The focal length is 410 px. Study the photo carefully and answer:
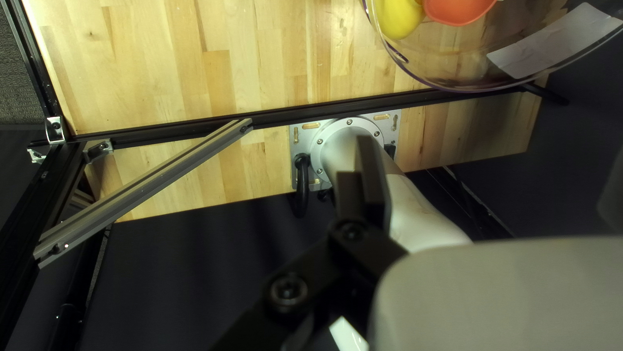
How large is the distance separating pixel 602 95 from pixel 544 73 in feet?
0.973

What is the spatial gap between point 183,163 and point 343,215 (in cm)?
41.9

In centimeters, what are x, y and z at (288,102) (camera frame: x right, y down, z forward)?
(-3.4, -11.0, 60.5)

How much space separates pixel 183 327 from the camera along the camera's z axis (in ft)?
2.407

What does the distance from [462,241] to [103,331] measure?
0.641 meters

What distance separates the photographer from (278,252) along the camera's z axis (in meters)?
0.873

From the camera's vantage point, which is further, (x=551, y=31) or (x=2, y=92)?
(x=2, y=92)

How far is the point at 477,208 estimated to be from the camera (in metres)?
0.903

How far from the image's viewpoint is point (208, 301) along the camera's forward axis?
30.58 inches

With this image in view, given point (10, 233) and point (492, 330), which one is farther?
point (10, 233)

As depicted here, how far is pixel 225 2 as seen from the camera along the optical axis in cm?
50.8

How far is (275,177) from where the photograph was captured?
0.671 meters

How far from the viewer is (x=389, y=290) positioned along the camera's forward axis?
73 mm

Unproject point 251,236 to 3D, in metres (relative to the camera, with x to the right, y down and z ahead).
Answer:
(-0.135, 0.136, 0.920)

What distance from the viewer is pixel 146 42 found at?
0.509 m

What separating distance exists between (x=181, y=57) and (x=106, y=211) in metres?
0.224

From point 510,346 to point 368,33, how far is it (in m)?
0.569

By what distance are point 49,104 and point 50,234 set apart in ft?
0.717

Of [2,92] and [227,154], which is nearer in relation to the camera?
[227,154]

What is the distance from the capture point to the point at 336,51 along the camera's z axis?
1.907ft

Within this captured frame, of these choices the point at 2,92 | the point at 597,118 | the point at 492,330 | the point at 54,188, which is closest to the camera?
the point at 492,330

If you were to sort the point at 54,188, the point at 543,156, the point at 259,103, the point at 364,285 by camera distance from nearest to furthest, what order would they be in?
the point at 364,285, the point at 54,188, the point at 259,103, the point at 543,156

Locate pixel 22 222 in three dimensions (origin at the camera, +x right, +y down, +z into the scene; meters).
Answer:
(-0.275, 0.044, 0.394)
